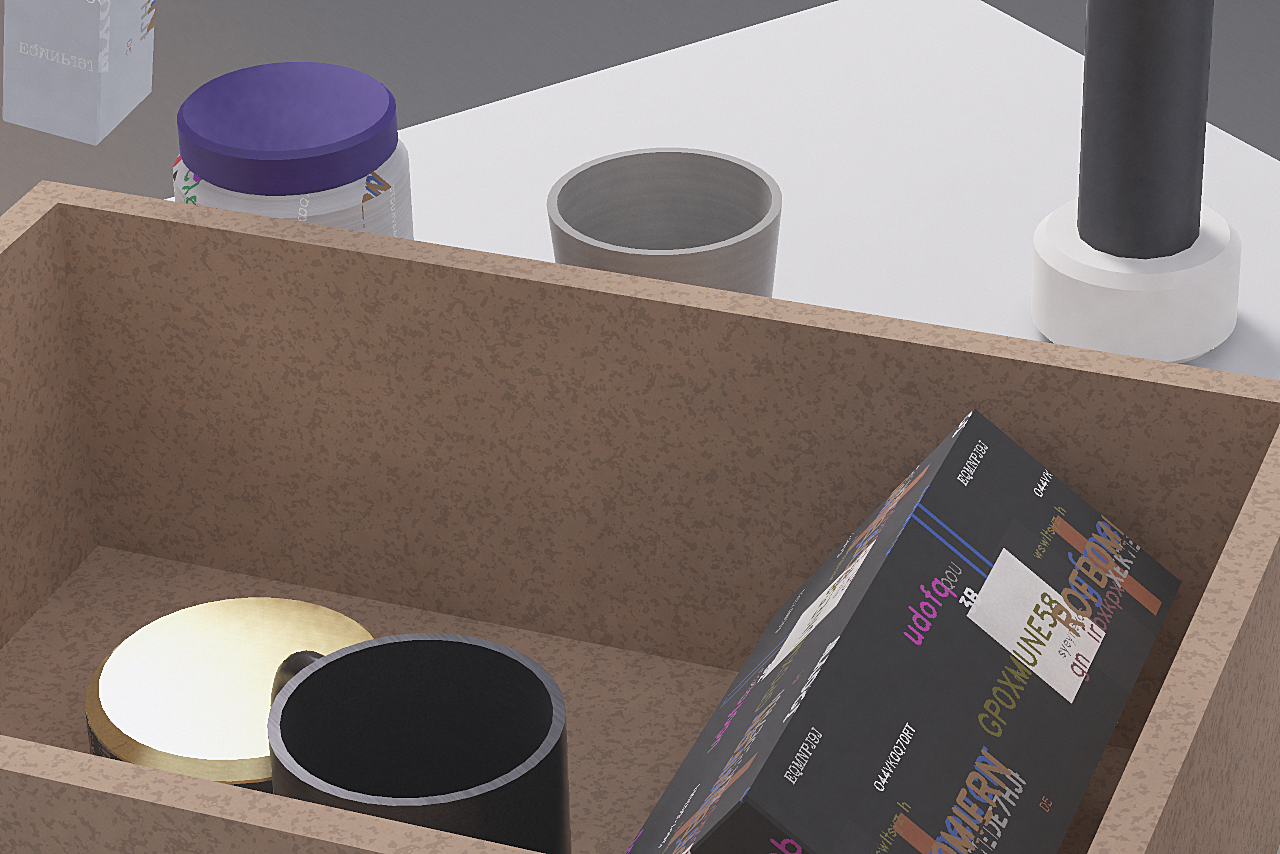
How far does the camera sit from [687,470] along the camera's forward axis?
100.4cm

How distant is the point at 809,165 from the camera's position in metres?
1.315

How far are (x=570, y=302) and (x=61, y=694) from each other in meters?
0.187

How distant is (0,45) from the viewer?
3.600 meters

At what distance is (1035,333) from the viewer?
120.4 cm

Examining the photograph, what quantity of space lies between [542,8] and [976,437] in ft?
9.068

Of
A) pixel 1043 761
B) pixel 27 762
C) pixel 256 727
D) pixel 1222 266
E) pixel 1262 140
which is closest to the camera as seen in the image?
pixel 27 762

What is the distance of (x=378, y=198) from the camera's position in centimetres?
109.3

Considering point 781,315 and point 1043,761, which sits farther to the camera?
point 781,315

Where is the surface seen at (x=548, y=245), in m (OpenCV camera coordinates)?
(-0.032, -0.064, 1.266)

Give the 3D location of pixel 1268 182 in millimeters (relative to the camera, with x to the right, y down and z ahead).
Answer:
(226, -88, 1295)

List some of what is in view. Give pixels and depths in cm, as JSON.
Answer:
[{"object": "mug", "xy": [427, 737], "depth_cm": 90.5}]

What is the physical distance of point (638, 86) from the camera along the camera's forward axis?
1.376 m

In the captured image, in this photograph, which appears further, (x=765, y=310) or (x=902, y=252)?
(x=902, y=252)

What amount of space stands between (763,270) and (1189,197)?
185 millimetres

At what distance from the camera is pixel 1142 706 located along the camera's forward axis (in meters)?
0.987

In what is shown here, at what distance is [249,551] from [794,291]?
0.804 ft

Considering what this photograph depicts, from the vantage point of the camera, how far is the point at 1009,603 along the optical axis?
34.89 inches
